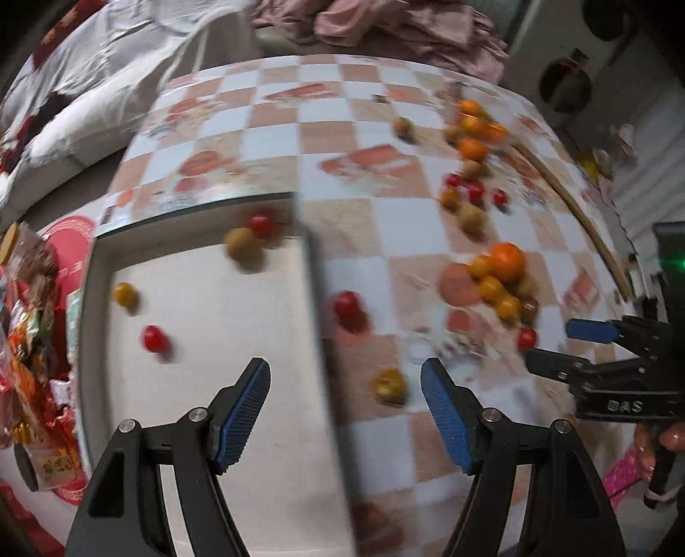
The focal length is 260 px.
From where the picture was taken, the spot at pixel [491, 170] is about 27.7 cm away.
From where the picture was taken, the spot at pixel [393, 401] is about 18.4 cm away.
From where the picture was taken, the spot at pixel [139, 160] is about 23.9 cm away.
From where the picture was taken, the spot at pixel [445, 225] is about 23.8 cm away.
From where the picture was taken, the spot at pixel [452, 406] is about 7.9 cm away.
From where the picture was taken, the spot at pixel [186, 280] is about 19.4 cm away.
